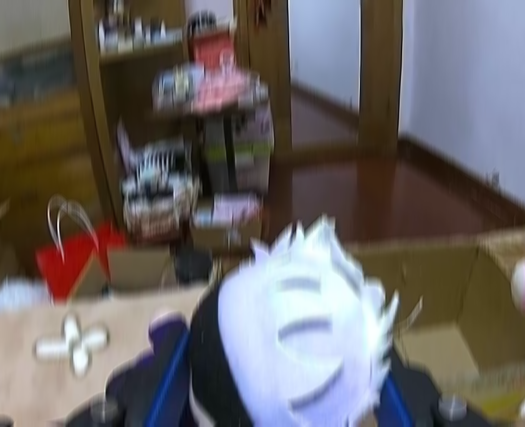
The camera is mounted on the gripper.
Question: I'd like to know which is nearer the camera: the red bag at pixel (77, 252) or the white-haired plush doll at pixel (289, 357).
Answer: The white-haired plush doll

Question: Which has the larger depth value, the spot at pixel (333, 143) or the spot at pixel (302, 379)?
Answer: The spot at pixel (333, 143)

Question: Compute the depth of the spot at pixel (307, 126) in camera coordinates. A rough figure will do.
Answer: 7 feet

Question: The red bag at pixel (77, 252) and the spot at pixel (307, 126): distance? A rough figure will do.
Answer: 5 feet

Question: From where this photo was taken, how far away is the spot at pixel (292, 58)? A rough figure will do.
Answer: 6 feet

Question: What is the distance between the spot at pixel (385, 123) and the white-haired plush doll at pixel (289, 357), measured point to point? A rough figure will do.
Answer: 7 feet

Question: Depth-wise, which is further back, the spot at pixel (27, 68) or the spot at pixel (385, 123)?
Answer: The spot at pixel (385, 123)

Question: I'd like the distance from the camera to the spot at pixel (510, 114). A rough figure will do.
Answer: 4 feet

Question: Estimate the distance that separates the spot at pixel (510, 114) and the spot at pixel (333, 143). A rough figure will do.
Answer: 3 feet

